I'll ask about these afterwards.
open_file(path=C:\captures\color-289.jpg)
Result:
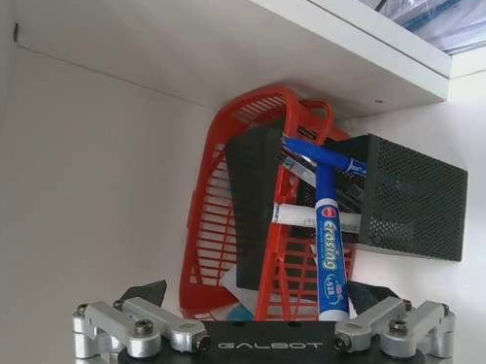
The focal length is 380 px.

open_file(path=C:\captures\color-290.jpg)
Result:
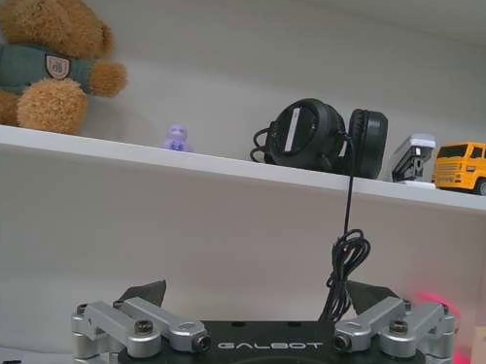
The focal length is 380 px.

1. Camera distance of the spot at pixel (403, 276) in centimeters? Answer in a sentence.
The distance from the camera to the spot at pixel (403, 276) comes out to 74.0 cm.
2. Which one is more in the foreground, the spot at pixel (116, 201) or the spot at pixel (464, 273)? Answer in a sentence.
Of the spot at pixel (464, 273) and the spot at pixel (116, 201), the one nearer the lens is the spot at pixel (116, 201).
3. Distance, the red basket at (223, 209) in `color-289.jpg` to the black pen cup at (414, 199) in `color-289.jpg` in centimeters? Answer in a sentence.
The red basket at (223, 209) in `color-289.jpg` and the black pen cup at (414, 199) in `color-289.jpg` sit about 25.5 cm from each other.
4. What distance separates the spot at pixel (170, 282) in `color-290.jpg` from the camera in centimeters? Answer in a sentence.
The spot at pixel (170, 282) in `color-290.jpg` lies at roughly 63.6 cm from the camera.
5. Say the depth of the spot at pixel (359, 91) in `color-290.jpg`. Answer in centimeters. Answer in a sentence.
The spot at pixel (359, 91) in `color-290.jpg` lies at roughly 72.3 cm from the camera.
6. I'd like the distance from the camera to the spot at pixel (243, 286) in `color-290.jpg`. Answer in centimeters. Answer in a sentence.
The depth of the spot at pixel (243, 286) in `color-290.jpg` is 66.7 cm.
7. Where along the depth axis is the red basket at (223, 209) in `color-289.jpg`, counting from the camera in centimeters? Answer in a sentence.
The camera is separated from the red basket at (223, 209) in `color-289.jpg` by 47.1 cm.
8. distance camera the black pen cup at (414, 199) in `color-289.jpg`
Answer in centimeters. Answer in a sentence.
The black pen cup at (414, 199) in `color-289.jpg` has a depth from the camera of 25.9 cm.
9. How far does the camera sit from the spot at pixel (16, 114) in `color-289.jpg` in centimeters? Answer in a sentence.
The estimated depth of the spot at pixel (16, 114) in `color-289.jpg` from the camera is 37.4 cm.
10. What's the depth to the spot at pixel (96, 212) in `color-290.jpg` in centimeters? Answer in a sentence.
Measured from the camera, the spot at pixel (96, 212) in `color-290.jpg` is 61.2 cm away.
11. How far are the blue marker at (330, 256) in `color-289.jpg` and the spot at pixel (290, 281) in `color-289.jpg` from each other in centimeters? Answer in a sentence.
Between the blue marker at (330, 256) in `color-289.jpg` and the spot at pixel (290, 281) in `color-289.jpg`, the distance is 8.8 cm.
